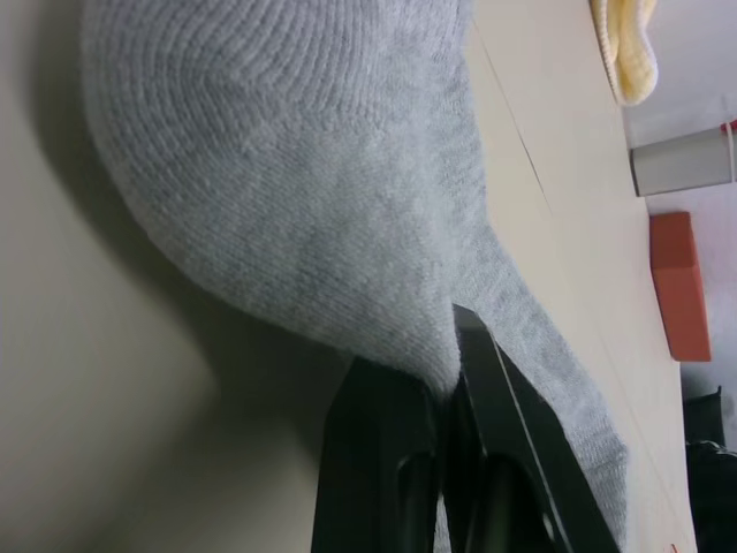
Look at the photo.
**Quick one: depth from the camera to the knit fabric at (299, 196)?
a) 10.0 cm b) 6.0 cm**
b

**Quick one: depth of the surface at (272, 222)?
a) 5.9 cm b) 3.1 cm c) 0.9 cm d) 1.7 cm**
a

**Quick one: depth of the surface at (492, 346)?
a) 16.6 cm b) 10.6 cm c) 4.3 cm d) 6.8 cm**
d

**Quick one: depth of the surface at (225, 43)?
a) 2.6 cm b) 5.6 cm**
b

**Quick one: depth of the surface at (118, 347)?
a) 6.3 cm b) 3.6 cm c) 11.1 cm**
a

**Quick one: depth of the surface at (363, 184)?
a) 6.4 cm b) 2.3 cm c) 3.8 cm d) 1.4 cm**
a

